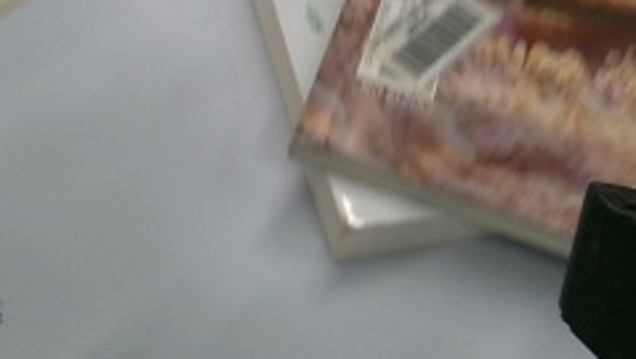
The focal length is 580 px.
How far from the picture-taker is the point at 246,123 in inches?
6.46

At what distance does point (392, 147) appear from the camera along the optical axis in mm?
137

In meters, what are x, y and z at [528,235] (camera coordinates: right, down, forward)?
(0.047, 0.013, 0.136)

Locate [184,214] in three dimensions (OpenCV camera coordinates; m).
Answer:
(-0.034, 0.009, 0.146)

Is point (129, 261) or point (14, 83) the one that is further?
point (14, 83)

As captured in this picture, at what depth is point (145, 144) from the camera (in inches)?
6.09

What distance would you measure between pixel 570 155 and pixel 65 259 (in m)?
0.124

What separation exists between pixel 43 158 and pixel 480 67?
0.116 m

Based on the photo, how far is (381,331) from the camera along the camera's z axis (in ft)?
0.456

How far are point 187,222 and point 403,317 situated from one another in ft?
0.191

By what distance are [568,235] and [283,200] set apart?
0.067 meters

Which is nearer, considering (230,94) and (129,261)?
(129,261)

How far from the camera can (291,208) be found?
15.2 cm

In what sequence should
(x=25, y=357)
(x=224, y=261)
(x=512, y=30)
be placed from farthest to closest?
(x=512, y=30) → (x=224, y=261) → (x=25, y=357)

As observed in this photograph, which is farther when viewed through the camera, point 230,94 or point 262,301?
point 230,94

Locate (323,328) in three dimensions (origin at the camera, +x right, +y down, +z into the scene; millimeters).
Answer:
(1, 35, 137)

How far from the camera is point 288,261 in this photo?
0.144 metres

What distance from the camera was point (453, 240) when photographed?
154mm

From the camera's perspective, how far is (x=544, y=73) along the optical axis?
0.517 ft

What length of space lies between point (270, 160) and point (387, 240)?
1.56 inches

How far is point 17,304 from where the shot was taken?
0.126 metres

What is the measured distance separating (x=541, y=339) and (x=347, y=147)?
0.067 m

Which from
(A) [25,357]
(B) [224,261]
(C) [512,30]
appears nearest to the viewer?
(A) [25,357]
